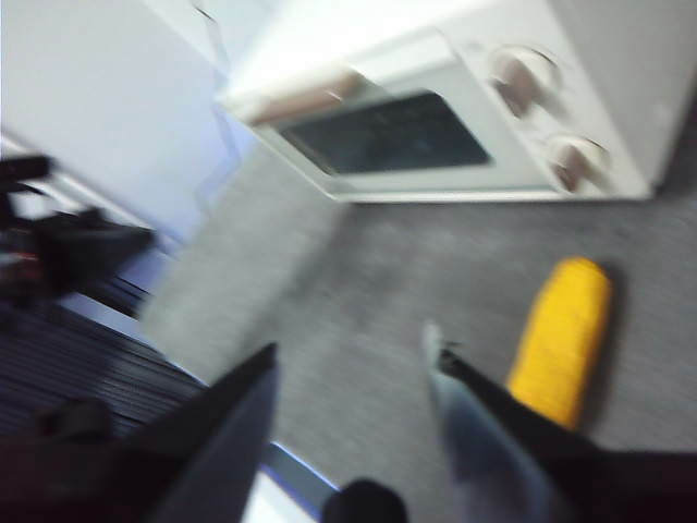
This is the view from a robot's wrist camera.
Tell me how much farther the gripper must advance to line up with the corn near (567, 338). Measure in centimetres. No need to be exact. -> 16
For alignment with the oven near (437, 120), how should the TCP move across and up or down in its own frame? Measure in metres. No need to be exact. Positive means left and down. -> -0.06, -0.04
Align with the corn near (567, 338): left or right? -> right
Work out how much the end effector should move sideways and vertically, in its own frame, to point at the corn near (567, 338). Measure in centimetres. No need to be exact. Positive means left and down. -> -13, 9
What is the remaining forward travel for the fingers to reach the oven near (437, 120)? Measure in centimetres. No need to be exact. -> 24
